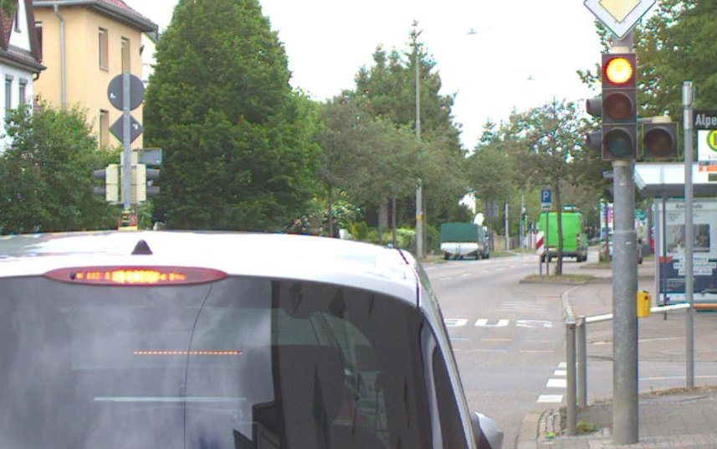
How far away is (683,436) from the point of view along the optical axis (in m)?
22.7

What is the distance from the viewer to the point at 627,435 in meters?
23.0

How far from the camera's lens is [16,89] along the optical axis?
75.8 m

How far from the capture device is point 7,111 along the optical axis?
75359 mm
